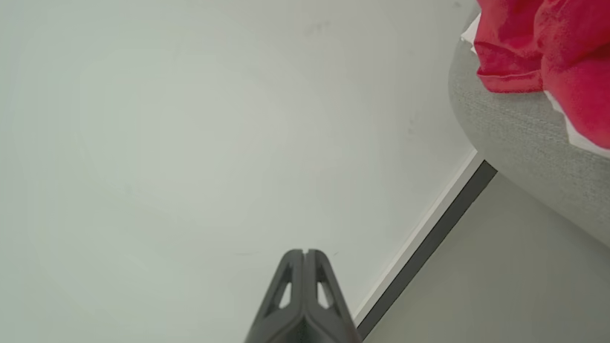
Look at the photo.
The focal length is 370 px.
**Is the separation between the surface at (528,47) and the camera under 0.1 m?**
no

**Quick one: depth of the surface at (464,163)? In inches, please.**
approx. 27.2 in

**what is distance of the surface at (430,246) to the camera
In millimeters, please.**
approx. 738 mm

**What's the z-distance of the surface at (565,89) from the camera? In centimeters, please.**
approx. 17.8 cm

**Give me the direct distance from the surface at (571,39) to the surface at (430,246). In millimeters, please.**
approx. 623 mm

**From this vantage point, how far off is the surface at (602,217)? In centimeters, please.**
approx. 22.7 cm

